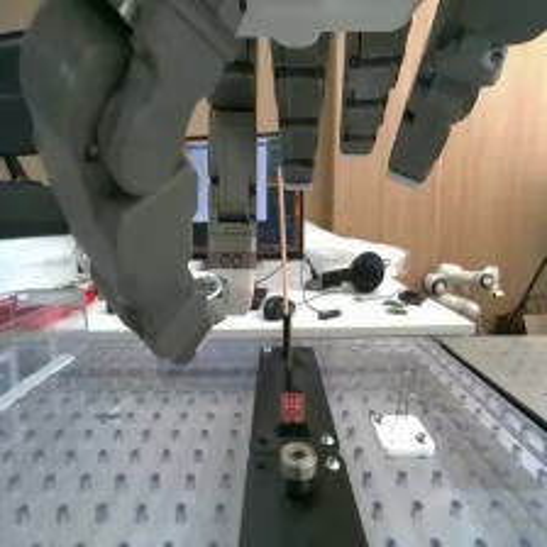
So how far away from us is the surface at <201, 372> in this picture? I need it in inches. ~15.3 in
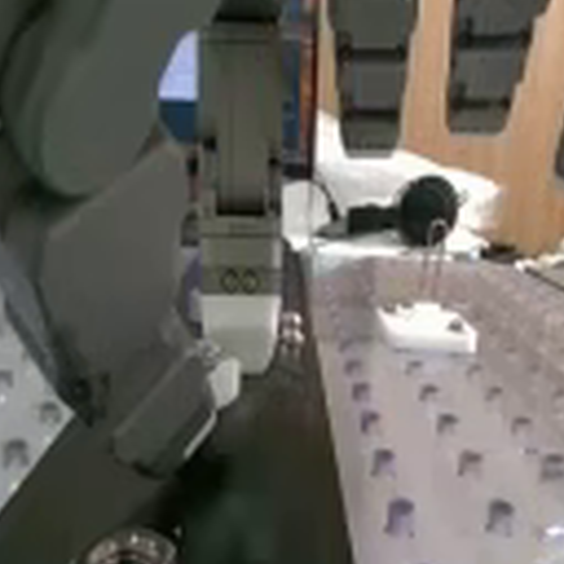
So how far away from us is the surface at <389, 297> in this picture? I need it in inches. ~13.8 in
